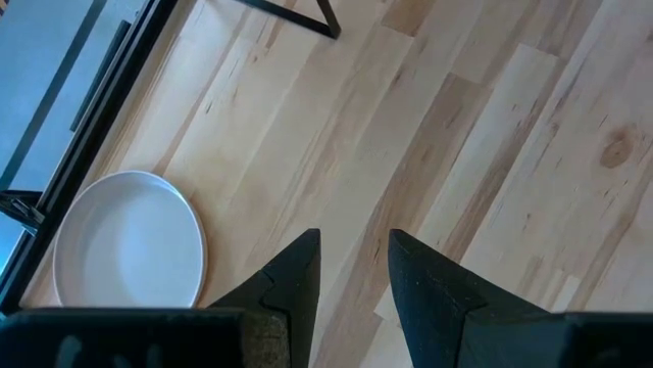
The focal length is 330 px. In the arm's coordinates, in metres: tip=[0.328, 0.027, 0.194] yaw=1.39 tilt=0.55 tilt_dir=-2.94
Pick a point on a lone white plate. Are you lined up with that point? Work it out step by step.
Lone white plate: pixel (128, 240)
Going straight down, the gripper lands at: (390, 242)
Gap right in the picture ≈ -0.287 m
Gap up in the picture ≈ 0.001 m
Picture right, in the arm's axes = (cos(yaw), sin(yaw)) = (cos(1.39), sin(1.39)) = (0.180, 0.984)
Picture up, in the arm's axes = (-sin(yaw), cos(yaw)) = (-0.984, 0.180)
Move = gap right × picture right + gap up × picture up = -0.287 × (0.180, 0.984) + 0.001 × (-0.984, 0.180) = (-0.053, -0.282) m
Goal = tip + move = (0.328, 0.027) + (-0.053, -0.282) = (0.275, -0.255) m
Distance to move = √((-0.053)² + (-0.282)²) = 0.287 m
Lined up (within 0.02 m)? 0.287 ≥ 0.02, so no
